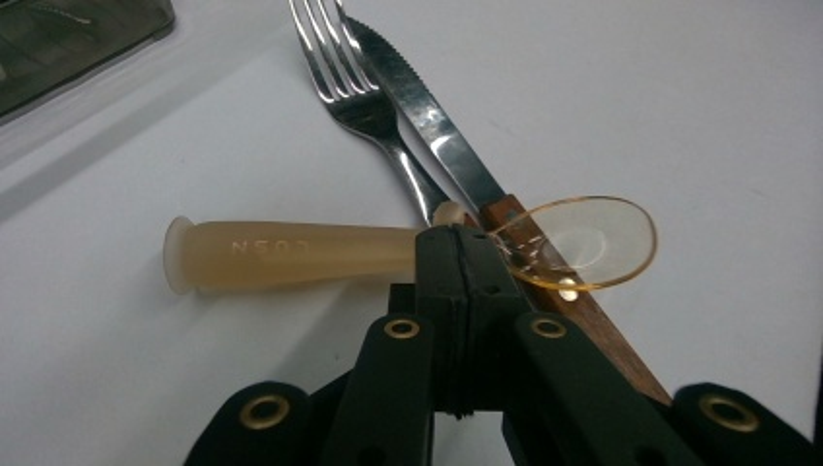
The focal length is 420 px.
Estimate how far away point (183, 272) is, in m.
0.111
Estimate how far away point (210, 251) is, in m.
0.109
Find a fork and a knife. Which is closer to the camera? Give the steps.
Fork: pixel (358, 103), depth ≈ 15.6 cm
Knife: pixel (495, 204), depth ≈ 13.5 cm
Compare the depths: 13.5 < 15.6
Closer to the camera: knife
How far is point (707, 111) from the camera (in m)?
0.188
